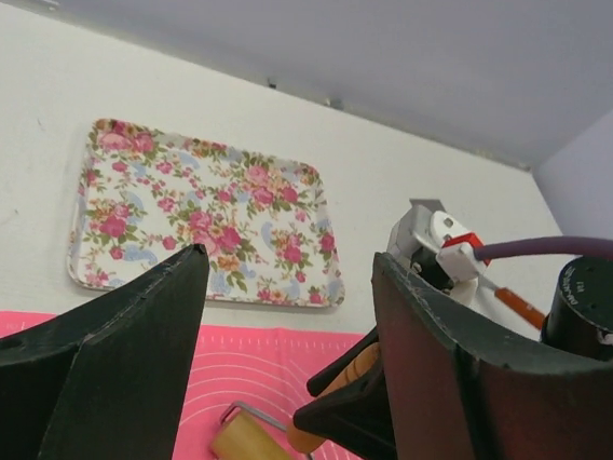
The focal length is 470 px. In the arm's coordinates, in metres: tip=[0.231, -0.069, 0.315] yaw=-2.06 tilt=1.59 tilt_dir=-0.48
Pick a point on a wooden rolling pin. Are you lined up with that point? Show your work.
Wooden rolling pin: pixel (298, 438)
Going straight down, the gripper lands at: (107, 457)
Error right in the picture ≈ 0.117 m
Error up in the picture ≈ 0.009 m
Picture right, in the arm's axes = (cos(yaw), sin(yaw)) = (cos(-2.06), sin(-2.06)) = (-0.470, -0.883)
Picture up, in the arm's axes = (-sin(yaw), cos(yaw)) = (0.883, -0.470)
Move = error right · picture right + error up · picture up = 0.117 · (-0.470, -0.883) + 0.009 · (0.883, -0.470) = (-0.047, -0.108) m
Goal = tip + move = (0.231, -0.069) + (-0.047, -0.108) = (0.184, -0.177) m
Length of the move = √((-0.047)² + (-0.108)²) = 0.118 m
Lined up (within 0.02 m)? 0.118 ≥ 0.02, so no
